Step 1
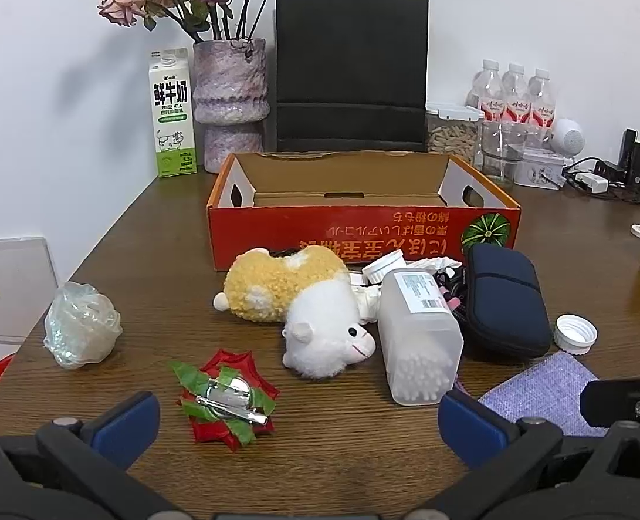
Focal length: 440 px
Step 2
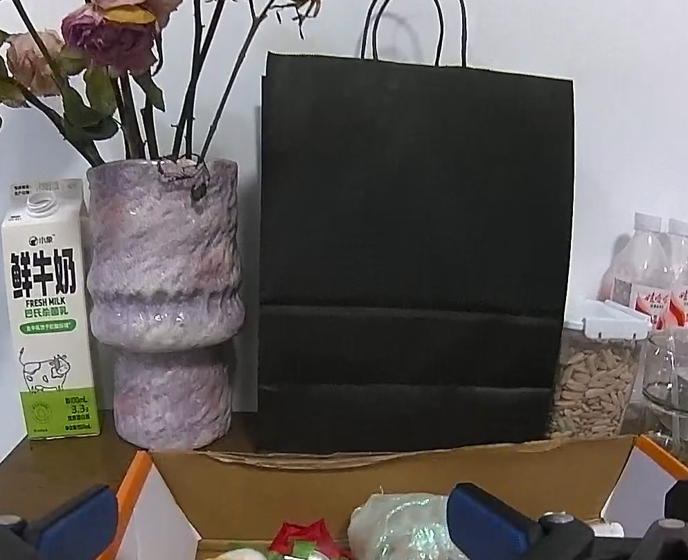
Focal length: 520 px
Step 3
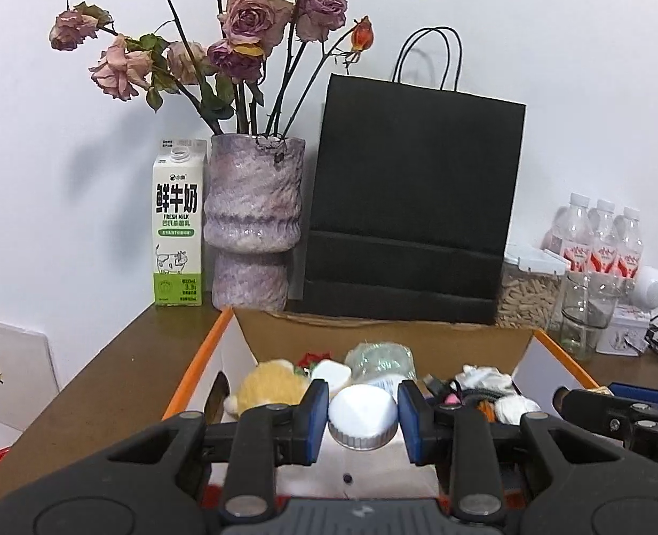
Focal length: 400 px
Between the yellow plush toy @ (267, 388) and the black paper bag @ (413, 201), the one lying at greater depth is the black paper bag.
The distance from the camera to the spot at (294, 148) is 0.49 m.
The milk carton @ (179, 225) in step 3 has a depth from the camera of 0.52 m.
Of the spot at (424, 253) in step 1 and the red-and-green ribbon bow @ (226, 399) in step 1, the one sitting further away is the spot at (424, 253) in step 1.
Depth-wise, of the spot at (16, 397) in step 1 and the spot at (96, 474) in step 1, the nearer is the spot at (96, 474) in step 1.
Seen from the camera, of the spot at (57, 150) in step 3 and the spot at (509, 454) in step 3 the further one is the spot at (57, 150) in step 3.
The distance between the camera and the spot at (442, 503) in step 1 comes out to 0.06 m.
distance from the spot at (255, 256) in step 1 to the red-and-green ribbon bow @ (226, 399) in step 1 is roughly 0.14 m
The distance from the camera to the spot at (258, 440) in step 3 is 0.08 m.
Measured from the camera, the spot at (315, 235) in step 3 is 0.50 m away.
